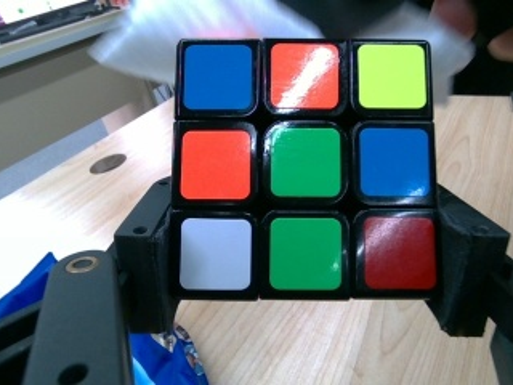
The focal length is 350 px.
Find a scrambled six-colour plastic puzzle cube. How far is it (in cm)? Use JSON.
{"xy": [302, 223], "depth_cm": 8.0}
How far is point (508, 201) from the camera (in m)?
0.26
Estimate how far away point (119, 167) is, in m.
0.44
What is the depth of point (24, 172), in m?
1.47
